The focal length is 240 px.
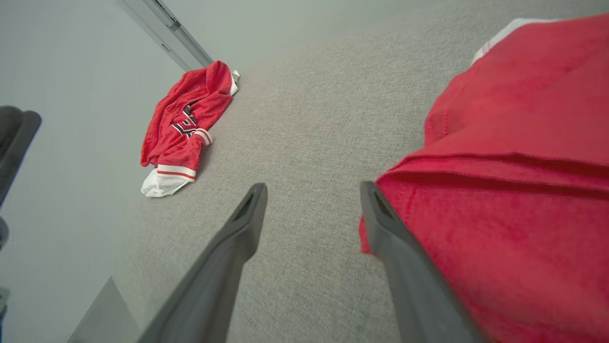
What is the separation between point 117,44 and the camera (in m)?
0.816

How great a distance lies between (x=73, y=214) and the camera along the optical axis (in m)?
0.800

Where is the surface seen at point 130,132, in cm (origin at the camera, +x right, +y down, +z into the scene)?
(-66.3, -14.3, 88.2)

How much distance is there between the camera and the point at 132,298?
0.883 feet

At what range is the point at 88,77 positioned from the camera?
30.44 inches

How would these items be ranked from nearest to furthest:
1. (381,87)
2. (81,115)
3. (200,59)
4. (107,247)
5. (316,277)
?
(316,277), (381,87), (81,115), (107,247), (200,59)

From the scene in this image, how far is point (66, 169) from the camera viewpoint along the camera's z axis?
768mm

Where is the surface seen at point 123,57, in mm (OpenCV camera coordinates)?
(-658, -411, 835)

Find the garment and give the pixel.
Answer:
(513,166)

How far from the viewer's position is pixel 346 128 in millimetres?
207

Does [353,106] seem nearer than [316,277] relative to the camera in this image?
No

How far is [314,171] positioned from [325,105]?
0.084m

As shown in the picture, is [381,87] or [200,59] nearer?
[381,87]

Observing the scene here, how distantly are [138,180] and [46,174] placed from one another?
26.7cm

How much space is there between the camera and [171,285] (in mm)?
235

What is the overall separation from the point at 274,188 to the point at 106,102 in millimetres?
946

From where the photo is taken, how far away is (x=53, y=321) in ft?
2.405

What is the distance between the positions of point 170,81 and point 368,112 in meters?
1.008
